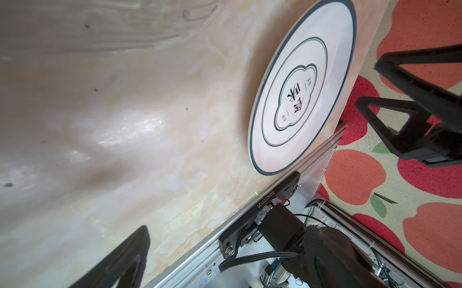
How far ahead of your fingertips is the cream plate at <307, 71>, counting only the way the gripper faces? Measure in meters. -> 0.130 meters
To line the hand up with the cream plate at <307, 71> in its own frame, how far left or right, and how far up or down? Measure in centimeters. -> 9.1 centimeters right, 7.2 centimeters up
